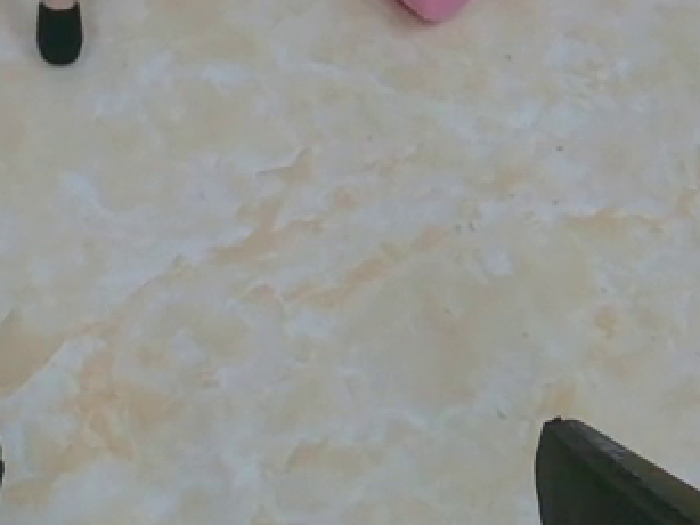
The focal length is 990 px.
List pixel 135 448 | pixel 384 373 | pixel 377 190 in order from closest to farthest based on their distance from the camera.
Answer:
pixel 135 448 < pixel 384 373 < pixel 377 190

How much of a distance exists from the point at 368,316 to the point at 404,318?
0.016 metres

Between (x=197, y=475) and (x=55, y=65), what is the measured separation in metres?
0.191

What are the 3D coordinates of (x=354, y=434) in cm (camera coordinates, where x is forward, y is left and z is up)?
(39.8, -0.1, -7.0)

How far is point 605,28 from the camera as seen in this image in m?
0.531

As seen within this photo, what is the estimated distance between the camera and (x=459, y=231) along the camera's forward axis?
0.453m

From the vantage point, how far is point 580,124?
49.9 centimetres

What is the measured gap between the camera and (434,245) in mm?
446

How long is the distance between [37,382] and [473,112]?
24.2 centimetres

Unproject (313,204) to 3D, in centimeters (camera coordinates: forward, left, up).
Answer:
(43.7, 1.7, 2.5)

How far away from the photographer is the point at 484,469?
0.408 metres

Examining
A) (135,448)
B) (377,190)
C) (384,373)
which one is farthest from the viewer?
(377,190)

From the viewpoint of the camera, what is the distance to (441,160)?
1.530 ft

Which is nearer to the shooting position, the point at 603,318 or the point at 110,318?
the point at 110,318

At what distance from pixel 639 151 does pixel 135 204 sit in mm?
250

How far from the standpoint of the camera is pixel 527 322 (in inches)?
17.43

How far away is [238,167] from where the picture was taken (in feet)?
1.425

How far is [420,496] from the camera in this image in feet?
1.294

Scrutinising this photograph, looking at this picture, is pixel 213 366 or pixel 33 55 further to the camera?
pixel 33 55

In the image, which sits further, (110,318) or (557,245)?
(557,245)

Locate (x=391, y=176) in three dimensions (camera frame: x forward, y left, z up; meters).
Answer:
(0.455, -0.017, 0.038)

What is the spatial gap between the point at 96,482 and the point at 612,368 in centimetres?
22.9

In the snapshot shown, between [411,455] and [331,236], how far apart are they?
0.101m
